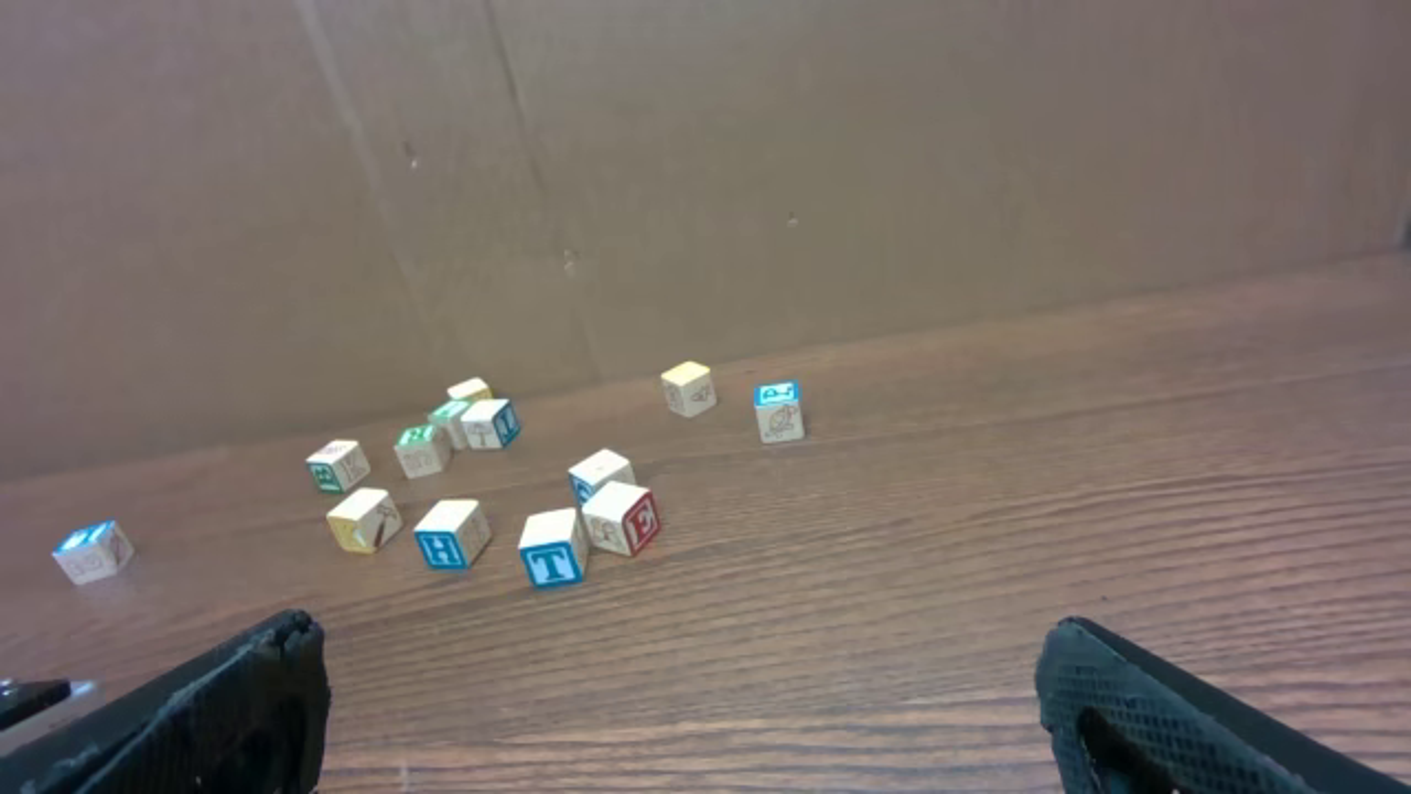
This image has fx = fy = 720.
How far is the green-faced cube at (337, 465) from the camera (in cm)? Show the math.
Actual span ≈ 4.2 cm
Opposite edges: (315, 481), (361, 450)
Span in pixels = sqrt((361 - 315)^2 + (481 - 450)^2) = 55 px
Depth = focal length * actual span / span in pixels = 720 * 4.2 / 55 = 55.0 cm
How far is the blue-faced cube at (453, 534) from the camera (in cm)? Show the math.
Actual span ≈ 4.1 cm
Opposite edges: (421, 551), (484, 519)
Span in pixels = sqrt((484 - 421)^2 + (551 - 519)^2) = 71 px
Depth = focal length * actual span / span in pixels = 720 * 4.1 / 71 = 41.6 cm
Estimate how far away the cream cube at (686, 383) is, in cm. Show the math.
Actual span ≈ 4.1 cm
Opposite edges: (680, 364), (697, 414)
Span in pixels = sqrt((697 - 680)^2 + (414 - 364)^2) = 53 px
Depth = focal length * actual span / span in pixels = 720 * 4.1 / 53 = 55.7 cm
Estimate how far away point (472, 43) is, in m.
0.537
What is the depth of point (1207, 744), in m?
0.067
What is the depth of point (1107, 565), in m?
0.334
